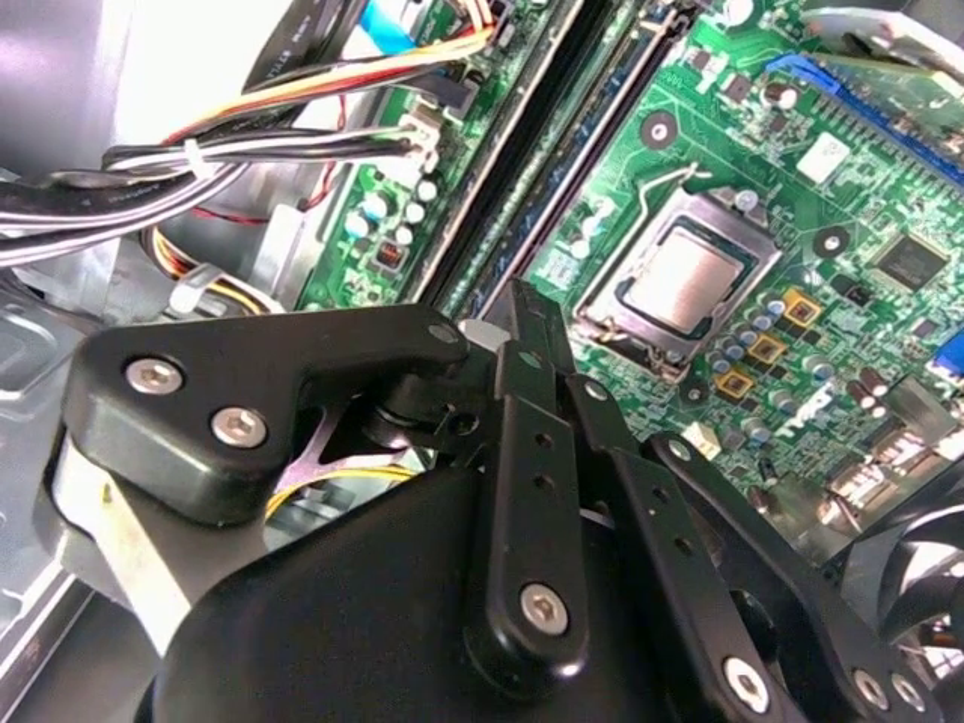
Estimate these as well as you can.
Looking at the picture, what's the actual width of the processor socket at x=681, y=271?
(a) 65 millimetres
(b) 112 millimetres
(a)

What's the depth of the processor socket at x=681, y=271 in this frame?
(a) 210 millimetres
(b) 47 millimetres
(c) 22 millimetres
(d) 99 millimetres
(a)

